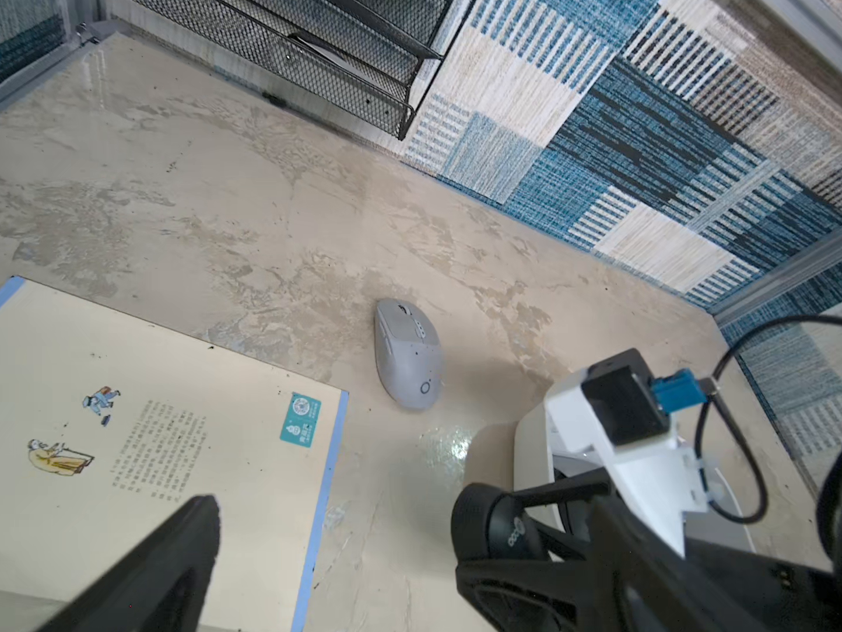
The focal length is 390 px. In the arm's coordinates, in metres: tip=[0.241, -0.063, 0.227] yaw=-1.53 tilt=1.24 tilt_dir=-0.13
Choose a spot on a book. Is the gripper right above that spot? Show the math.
Book: at (107, 437)
Spot straight below the gripper: (255, 607)
Offset right in the image ≈ -0.112 m
Offset up in the image ≈ 0.078 m
Image right, in the arm's axes = (cos(yaw), sin(yaw)) = (cos(-1.53), sin(-1.53)) = (0.041, -0.999)
Image up, in the arm's axes = (-sin(yaw), cos(yaw)) = (0.999, 0.041)
Move = offset right × image right + offset up × image up = -0.112 × (0.041, -0.999) + 0.078 × (0.999, 0.041) = (0.073, 0.115) m
Target = tip + move = (0.241, -0.063) + (0.073, 0.115) = (0.314, 0.052) m
Distance to move = √(0.073² + 0.115²) = 0.136 m
Lined up (within 0.02 m)? 0.136 ≥ 0.02, so no
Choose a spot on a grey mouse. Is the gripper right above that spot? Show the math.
Grey mouse: at (409, 356)
Spot straight below the gripper: (255, 607)
Offset right in the image ≈ 0.085 m
Offset up in the image ≈ 0.170 m
Image right, in the arm's axes = (cos(yaw), sin(yaw)) = (cos(-1.53), sin(-1.53)) = (0.041, -0.999)
Image up, in the arm's axes = (-sin(yaw), cos(yaw)) = (0.999, 0.041)
Move = offset right × image right + offset up × image up = 0.085 × (0.041, -0.999) + 0.170 × (0.999, 0.041) = (0.173, -0.078) m
Target = tip + move = (0.241, -0.063) + (0.173, -0.078) = (0.414, -0.141) m
Distance to move = √(0.173² + (-0.078)²) = 0.190 m
Lined up (within 0.02 m)? 0.190 ≥ 0.02, so no
